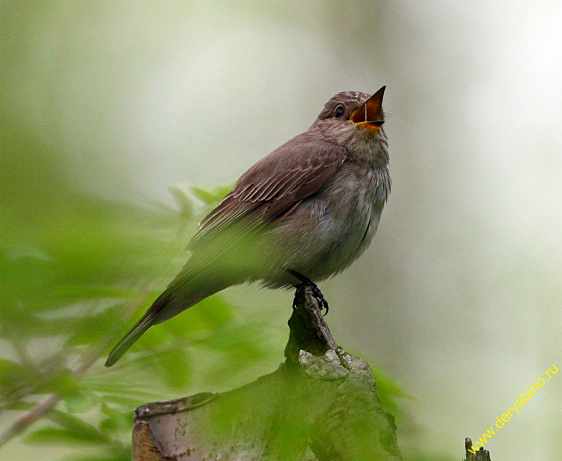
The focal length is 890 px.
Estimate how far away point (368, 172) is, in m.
0.345
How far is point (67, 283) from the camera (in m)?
0.157
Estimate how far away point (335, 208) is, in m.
0.331
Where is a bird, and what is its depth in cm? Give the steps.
Location: (289, 212)
Edges: (107, 365), (384, 131)
Size in the image = √((384 − 107)² + (365 − 131)²) = 363 px
Actual size ≈ 13.5 cm
Distance = focal length × actual size ÷ size in the image = 890 × 13.5 ÷ 363 = 33.1 cm
